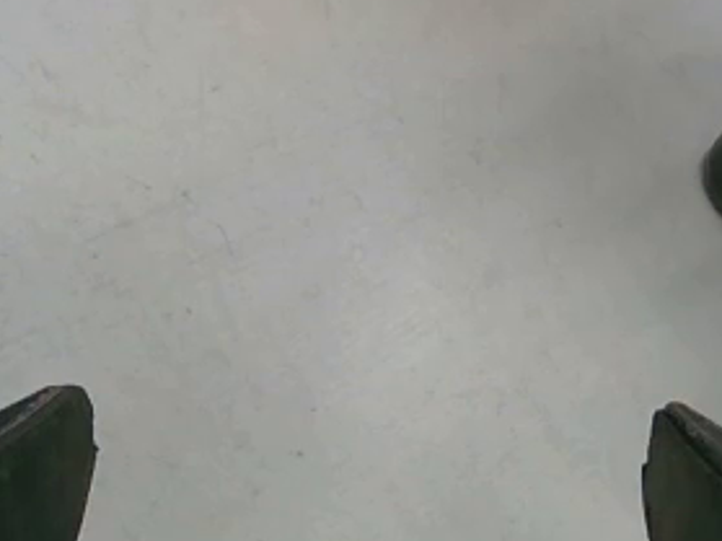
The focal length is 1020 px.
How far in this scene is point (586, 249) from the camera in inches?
19.95

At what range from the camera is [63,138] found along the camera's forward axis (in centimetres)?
43.7

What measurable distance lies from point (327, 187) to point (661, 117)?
21.0 cm

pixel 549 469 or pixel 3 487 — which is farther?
pixel 549 469

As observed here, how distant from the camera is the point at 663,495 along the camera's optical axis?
0.443 ft

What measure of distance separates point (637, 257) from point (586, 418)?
0.097 meters

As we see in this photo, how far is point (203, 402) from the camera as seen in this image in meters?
0.409

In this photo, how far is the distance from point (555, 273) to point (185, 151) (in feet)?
0.605

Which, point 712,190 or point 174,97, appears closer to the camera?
point 174,97

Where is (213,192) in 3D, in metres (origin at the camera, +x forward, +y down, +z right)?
(0.450, -0.034, -0.064)

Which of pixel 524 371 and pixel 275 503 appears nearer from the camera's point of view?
pixel 275 503

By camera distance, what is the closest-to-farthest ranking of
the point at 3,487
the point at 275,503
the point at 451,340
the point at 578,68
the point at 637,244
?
the point at 3,487, the point at 275,503, the point at 451,340, the point at 637,244, the point at 578,68

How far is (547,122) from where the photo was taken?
533mm

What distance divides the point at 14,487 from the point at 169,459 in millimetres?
279

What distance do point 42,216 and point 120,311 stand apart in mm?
51

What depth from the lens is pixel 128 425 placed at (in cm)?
39.5

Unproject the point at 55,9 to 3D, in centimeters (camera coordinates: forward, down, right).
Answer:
(46.2, -11.6, -13.6)

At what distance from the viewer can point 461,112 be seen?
517 mm

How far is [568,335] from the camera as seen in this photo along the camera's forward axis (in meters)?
0.481

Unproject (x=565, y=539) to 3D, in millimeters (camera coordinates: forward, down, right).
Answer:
(436, 117, 89)

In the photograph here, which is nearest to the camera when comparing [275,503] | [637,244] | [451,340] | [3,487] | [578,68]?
[3,487]

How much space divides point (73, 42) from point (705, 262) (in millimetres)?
331

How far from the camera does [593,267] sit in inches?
19.82
